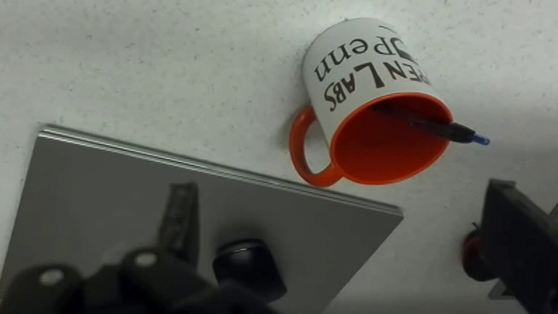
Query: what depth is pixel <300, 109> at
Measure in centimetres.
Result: Maybe 47.1 centimetres.
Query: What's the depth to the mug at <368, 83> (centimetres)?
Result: It's about 35.8 centimetres away.
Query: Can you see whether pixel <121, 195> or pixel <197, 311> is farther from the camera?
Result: It would be pixel <121, 195>.
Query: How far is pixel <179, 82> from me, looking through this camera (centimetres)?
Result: About 42.9 centimetres from the camera.
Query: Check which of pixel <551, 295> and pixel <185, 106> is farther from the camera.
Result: I think pixel <185, 106>.
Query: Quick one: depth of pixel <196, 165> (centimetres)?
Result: Close to 47.9 centimetres.
